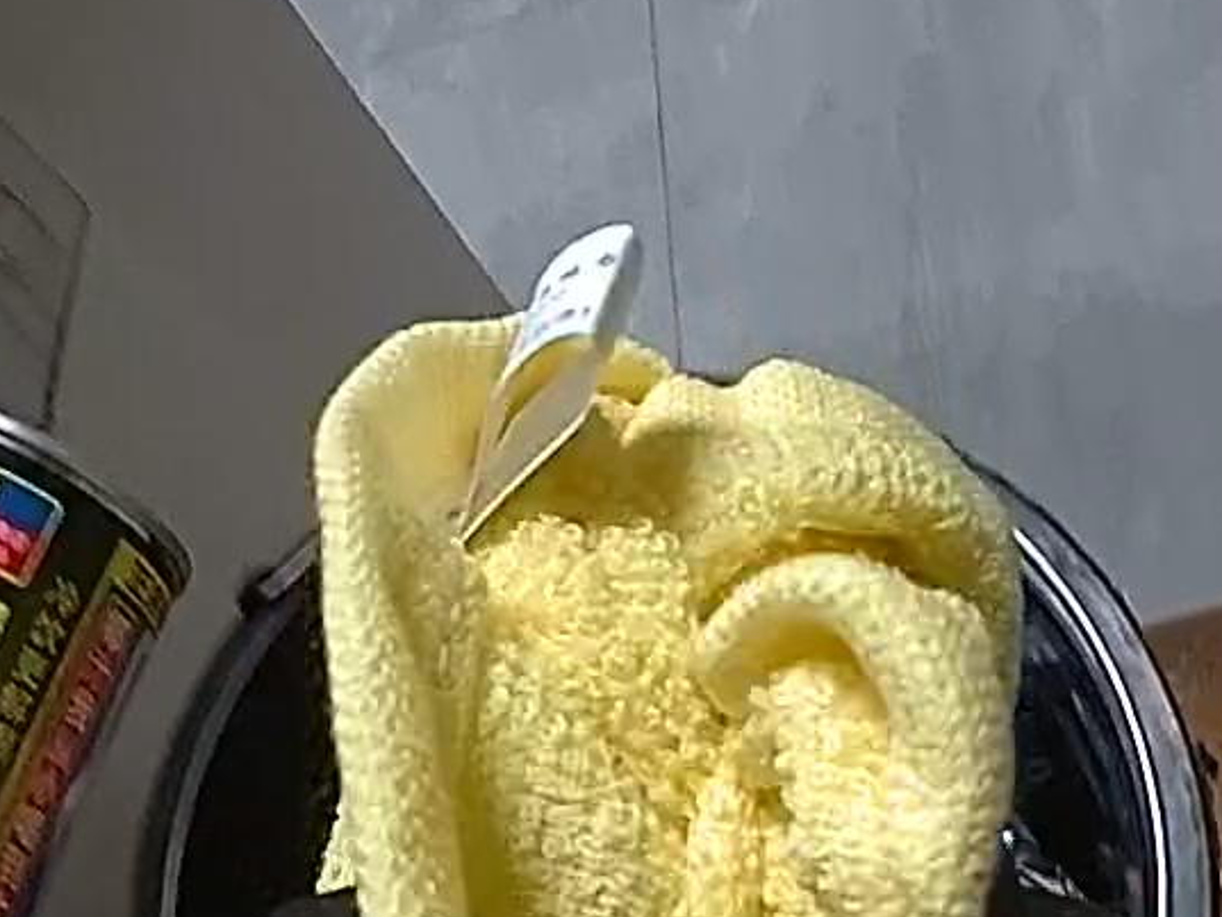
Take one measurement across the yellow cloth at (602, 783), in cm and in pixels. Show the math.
Actual size: about 4.5 cm
Endpoints: (339, 774), (1014, 799)
Size in the image = sqrt((1014 - 339)^2 + (799 - 774)^2) = 675 px
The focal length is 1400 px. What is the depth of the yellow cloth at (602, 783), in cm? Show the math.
Distance = focal length * actual size / size in the image = 1400 * 4.5 / 675 = 9.3 cm
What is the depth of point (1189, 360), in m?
1.020
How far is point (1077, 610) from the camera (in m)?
0.267
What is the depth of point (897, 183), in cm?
118.6
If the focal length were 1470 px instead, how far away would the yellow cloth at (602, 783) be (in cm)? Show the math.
Distance = focal length * actual size / size in the image = 1470 * 4.5 / 675 = 9.8 cm
